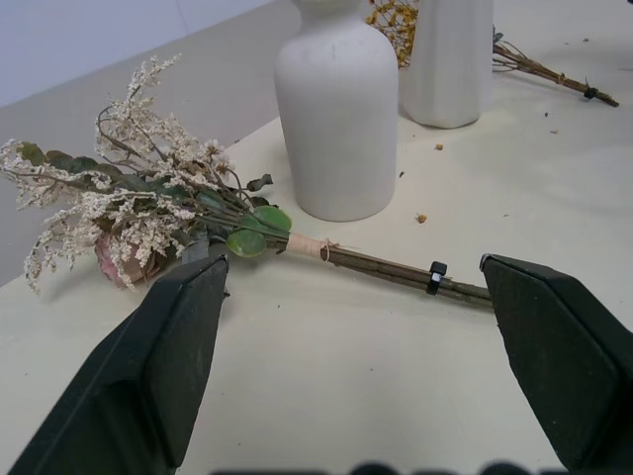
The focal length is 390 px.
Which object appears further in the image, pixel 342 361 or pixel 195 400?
pixel 342 361

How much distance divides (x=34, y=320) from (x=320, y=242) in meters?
0.187

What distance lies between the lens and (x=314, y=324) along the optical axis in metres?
0.214

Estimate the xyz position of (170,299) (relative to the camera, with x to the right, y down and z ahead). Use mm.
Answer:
(-27, 11, 73)

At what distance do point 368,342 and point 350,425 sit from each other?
4.3 centimetres

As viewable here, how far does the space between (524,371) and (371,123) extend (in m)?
0.175

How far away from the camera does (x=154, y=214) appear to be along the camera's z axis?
0.215 metres

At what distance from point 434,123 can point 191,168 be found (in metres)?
0.216

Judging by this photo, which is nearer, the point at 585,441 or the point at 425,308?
the point at 585,441

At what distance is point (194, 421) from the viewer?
3.02 inches

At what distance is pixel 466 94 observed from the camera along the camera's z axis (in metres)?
0.323

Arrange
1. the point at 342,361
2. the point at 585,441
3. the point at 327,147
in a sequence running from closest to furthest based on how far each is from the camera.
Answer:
the point at 585,441, the point at 342,361, the point at 327,147

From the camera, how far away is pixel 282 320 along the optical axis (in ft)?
0.720

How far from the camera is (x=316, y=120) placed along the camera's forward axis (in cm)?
22.2

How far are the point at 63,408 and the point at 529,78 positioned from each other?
47.0 cm

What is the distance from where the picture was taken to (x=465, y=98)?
12.77 inches

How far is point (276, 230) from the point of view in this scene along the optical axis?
0.754 ft

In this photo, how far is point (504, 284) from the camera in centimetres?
9.1

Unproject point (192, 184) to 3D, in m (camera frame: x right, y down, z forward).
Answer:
(-0.072, -0.032, 0.228)

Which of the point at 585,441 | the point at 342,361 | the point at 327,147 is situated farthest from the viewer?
the point at 327,147

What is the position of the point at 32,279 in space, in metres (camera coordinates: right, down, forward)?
(-0.179, 0.026, 0.243)

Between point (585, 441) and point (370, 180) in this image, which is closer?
point (585, 441)

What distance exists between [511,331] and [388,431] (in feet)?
0.327
